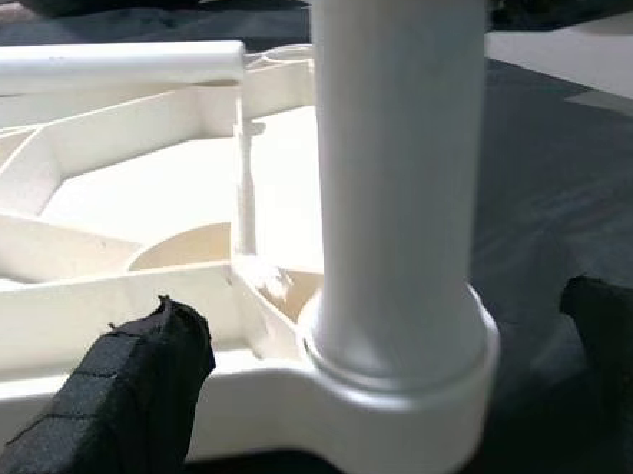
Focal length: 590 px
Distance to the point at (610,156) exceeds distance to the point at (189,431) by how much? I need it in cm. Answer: 23
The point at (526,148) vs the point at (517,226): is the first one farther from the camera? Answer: yes
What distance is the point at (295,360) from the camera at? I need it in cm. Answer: 16
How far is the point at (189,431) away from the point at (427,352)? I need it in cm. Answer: 6
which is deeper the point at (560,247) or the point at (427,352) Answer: point at (560,247)
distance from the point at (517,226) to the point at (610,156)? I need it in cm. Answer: 10
